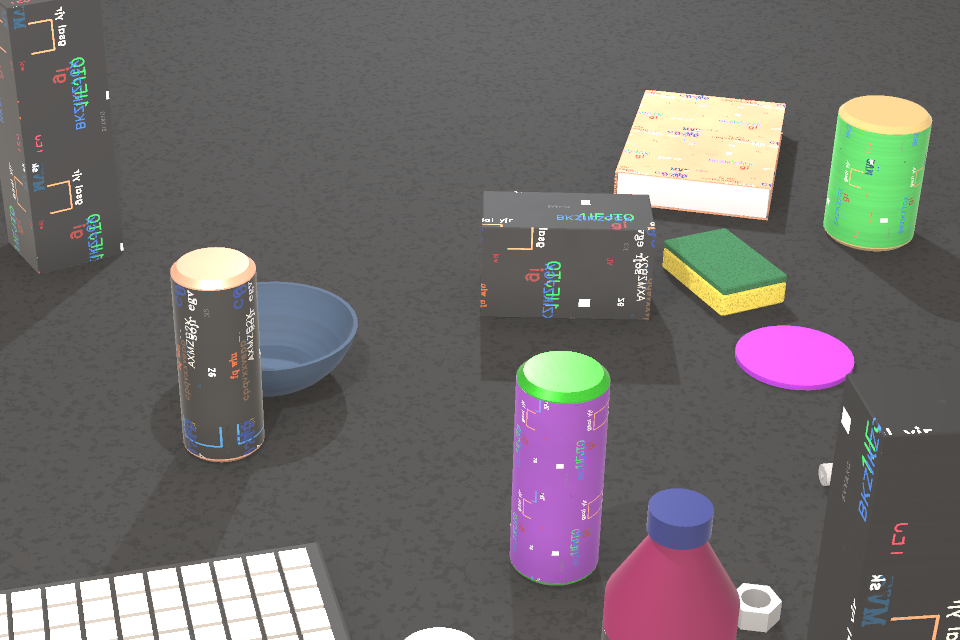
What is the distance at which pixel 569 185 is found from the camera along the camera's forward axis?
1478mm

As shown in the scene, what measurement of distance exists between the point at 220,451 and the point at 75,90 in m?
0.341

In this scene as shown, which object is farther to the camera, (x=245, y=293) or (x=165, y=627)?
(x=245, y=293)

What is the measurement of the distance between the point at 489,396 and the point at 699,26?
805mm

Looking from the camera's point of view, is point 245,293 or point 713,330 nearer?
point 245,293

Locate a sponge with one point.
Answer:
[724,271]

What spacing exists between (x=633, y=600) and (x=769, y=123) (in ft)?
2.749

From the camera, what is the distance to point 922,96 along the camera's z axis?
167.8 centimetres

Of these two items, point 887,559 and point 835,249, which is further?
point 835,249

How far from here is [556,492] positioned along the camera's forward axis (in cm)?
95.3

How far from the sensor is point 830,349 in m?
1.230

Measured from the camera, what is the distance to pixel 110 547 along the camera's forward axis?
1014 mm

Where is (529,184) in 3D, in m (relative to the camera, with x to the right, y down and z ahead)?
(0.043, -0.119, 1.478)

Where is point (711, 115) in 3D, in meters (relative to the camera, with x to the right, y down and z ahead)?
(0.213, -0.188, 1.546)

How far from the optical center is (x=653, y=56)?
176.1 cm

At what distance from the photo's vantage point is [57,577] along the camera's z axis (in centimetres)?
98.8

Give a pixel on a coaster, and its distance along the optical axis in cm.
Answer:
(794, 357), 121.9 cm

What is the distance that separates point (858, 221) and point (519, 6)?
647 millimetres

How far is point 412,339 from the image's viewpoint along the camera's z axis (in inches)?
48.76
